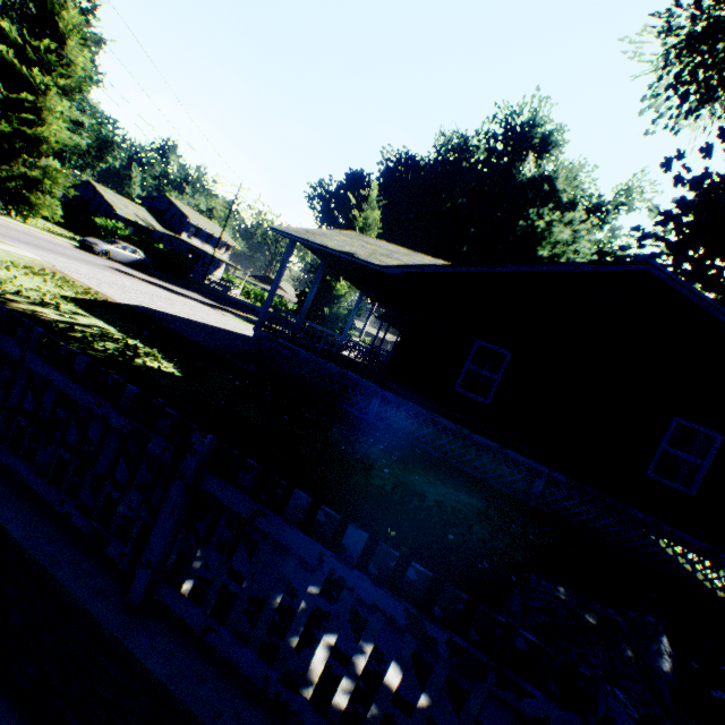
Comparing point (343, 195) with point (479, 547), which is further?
point (343, 195)

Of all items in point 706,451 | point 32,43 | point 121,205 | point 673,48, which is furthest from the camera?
point 121,205

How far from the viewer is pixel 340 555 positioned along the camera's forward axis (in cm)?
207

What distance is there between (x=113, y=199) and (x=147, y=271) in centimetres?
2263

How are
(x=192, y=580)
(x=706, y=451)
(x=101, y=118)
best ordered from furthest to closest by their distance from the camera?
(x=101, y=118)
(x=706, y=451)
(x=192, y=580)

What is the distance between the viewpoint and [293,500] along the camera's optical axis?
218 centimetres

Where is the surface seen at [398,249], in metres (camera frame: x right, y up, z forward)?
(1.53, 4.84, 15.57)

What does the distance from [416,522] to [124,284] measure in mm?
18296

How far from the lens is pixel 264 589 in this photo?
2201mm

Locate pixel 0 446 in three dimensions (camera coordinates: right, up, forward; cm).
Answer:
(-300, -70, 300)

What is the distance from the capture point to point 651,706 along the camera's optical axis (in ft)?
13.0

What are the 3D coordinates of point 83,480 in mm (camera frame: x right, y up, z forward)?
(-2121, -899, 2754)

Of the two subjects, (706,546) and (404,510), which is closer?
(404,510)

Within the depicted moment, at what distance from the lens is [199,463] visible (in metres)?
2.35

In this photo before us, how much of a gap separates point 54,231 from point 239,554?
4238cm

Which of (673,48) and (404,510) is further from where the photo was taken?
(673,48)

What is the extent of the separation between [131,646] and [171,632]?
22cm

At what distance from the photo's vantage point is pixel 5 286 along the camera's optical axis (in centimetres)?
925

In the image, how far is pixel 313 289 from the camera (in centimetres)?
1496

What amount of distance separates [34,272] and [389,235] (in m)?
40.0

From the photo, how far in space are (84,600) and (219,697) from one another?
110 cm

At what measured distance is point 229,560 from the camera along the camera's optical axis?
183 inches

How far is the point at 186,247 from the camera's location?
5512 centimetres
